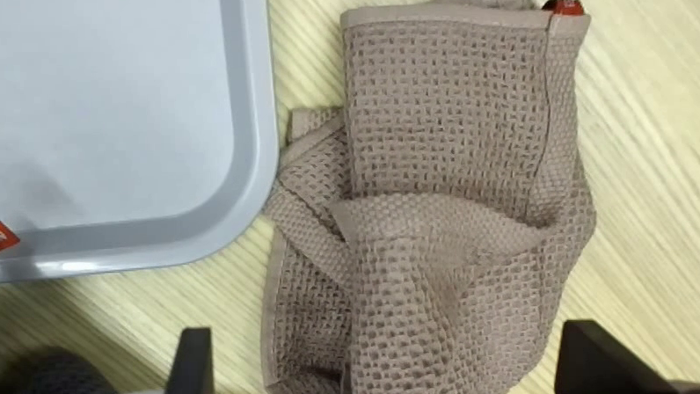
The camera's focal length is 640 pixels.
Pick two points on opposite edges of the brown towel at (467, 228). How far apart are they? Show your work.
Actual size ≈ 14.3 cm
Edges: (279, 162), (573, 266)
Apparent size = √((573 − 279)² + (266 − 162)²) = 312 px
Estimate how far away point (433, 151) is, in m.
0.260
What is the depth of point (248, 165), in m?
0.290
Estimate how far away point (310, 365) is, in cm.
33.8
